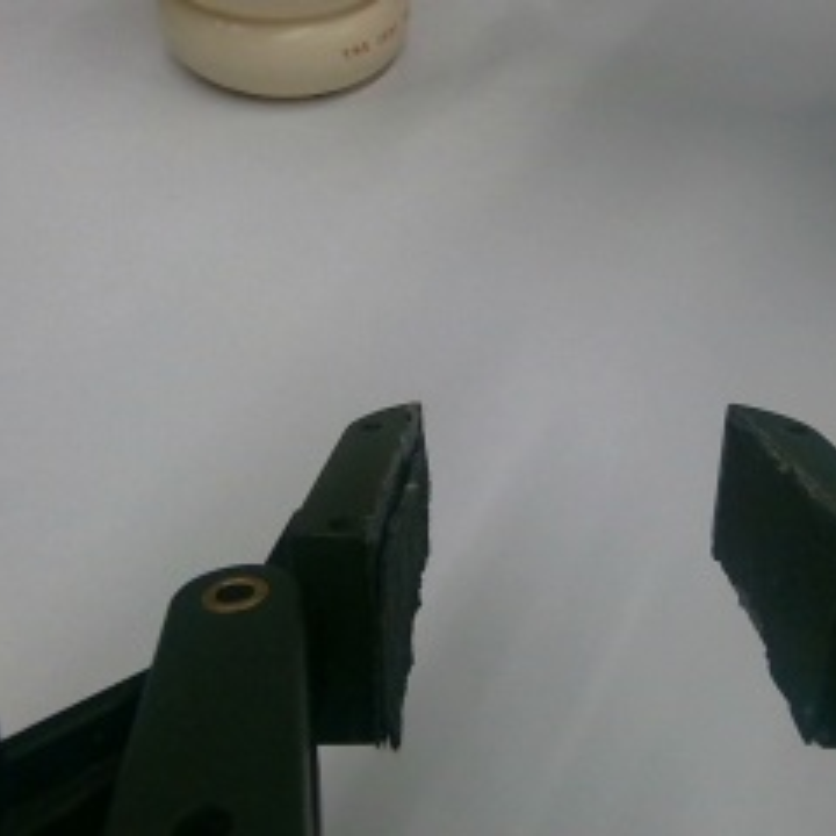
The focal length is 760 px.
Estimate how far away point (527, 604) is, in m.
0.197
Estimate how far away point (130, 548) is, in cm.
19.5
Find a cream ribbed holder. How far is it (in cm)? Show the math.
Pixel: (269, 47)
Edge pixels: (172, 48), (398, 48)
Size in the image = 398 − 172 = 226 px
True size ≈ 8.9 cm
Distance from the camera = focal length × true size / size in the image = 760 × 8.9 / 226 = 29.9 cm
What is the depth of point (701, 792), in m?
0.175
